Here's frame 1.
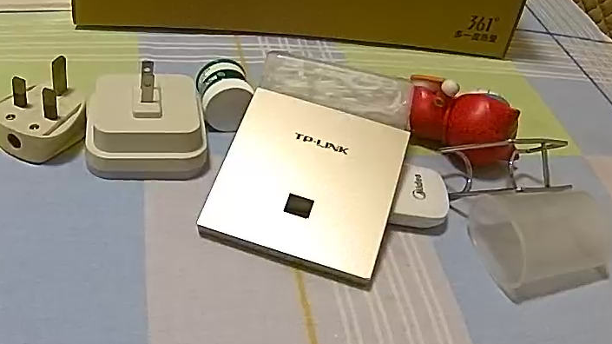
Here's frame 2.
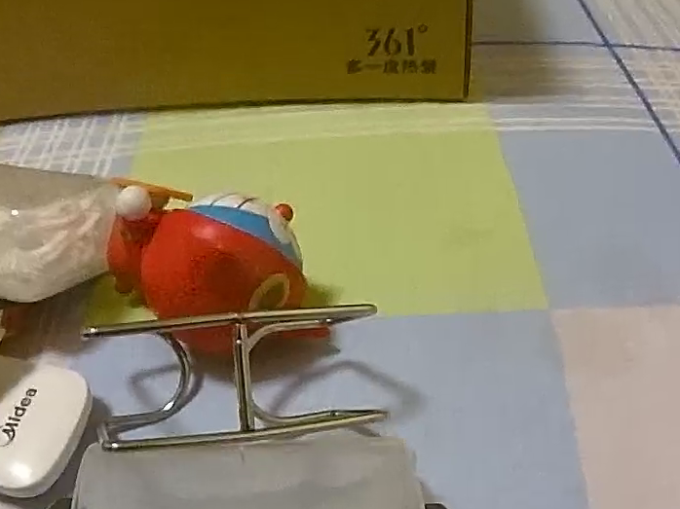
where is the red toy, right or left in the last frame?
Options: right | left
left
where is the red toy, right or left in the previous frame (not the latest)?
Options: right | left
right
